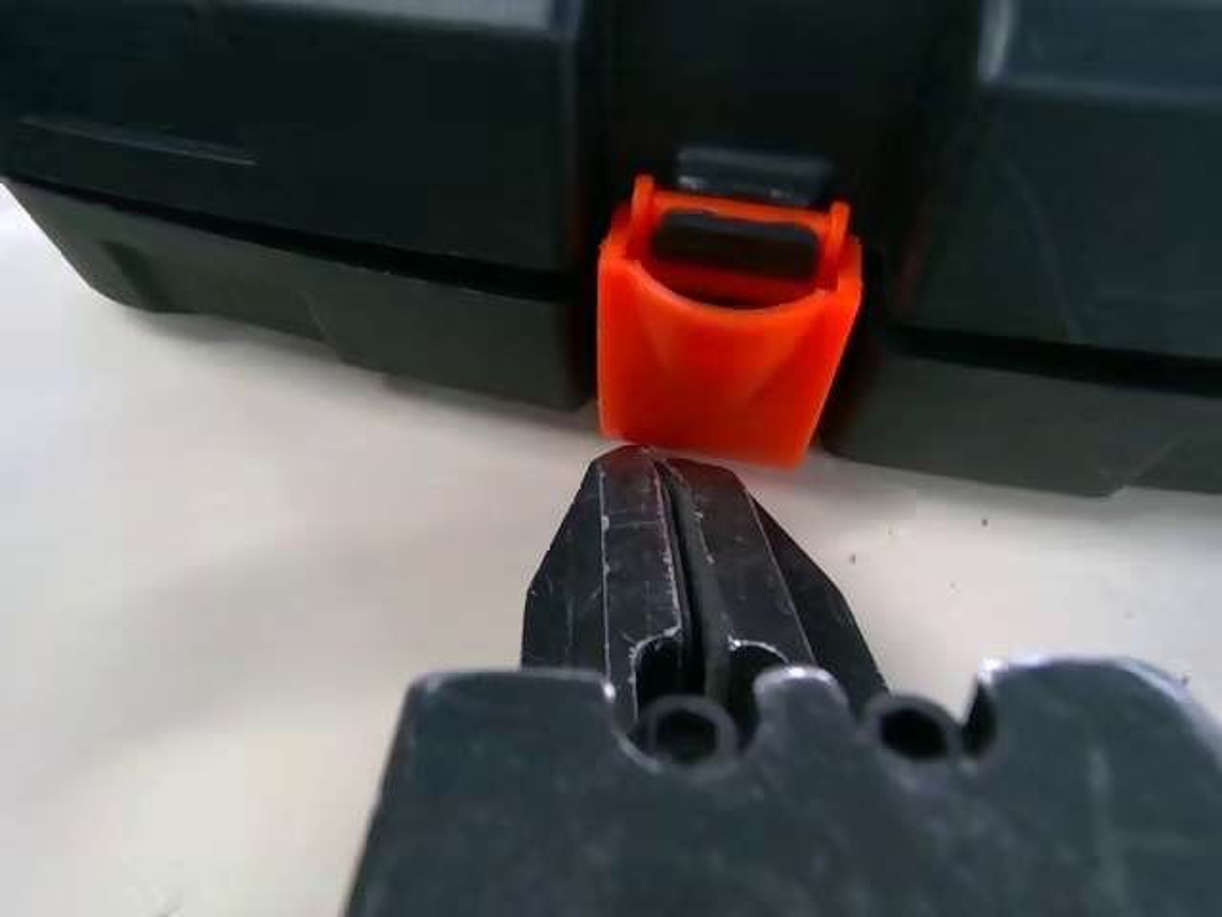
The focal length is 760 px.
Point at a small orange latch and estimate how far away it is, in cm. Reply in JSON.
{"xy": [720, 346], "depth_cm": 7.6}
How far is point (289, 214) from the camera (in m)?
0.09
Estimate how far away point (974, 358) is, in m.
0.08
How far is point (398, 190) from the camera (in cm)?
7.8
